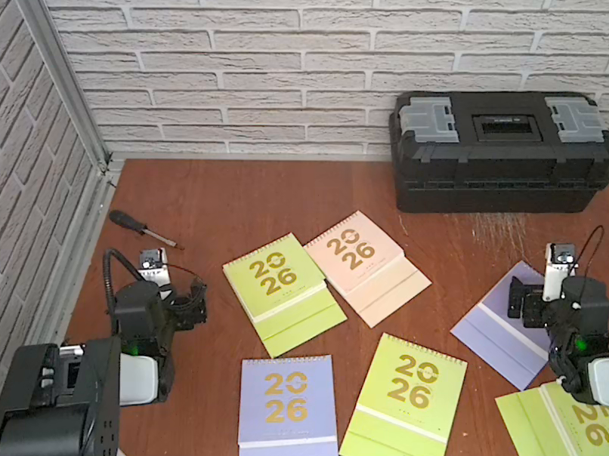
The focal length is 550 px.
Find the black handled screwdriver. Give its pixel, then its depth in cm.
(122, 220), 110.9 cm
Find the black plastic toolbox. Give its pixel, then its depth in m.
(452, 151), 1.014 m
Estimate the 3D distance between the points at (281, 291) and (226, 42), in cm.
48.9
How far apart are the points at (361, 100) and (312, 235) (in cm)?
31.1
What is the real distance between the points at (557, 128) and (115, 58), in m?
0.870
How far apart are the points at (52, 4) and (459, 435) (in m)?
1.022
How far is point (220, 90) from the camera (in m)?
1.142
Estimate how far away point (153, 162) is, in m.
1.234
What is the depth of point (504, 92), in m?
1.147
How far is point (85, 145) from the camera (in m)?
1.215
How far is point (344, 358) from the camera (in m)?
0.937
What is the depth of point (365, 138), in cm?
123.3
